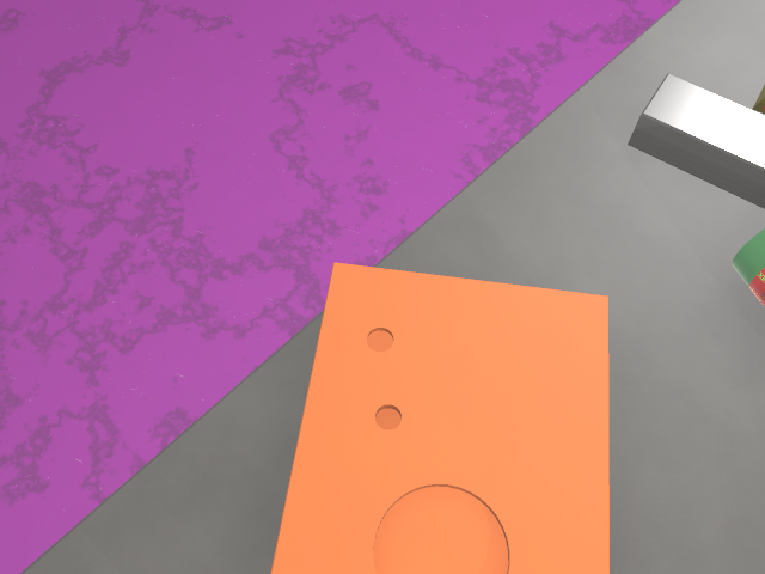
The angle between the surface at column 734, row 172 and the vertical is 0 deg.
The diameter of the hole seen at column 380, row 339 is 0.012 meters.
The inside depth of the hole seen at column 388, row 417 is 0.004 meters.
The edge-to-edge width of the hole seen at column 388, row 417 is 0.011 meters.
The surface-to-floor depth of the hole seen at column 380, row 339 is 0.003 meters.
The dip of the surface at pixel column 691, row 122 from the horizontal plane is 0 deg.
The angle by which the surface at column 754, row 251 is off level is 73 deg.
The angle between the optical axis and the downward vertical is 29 deg.
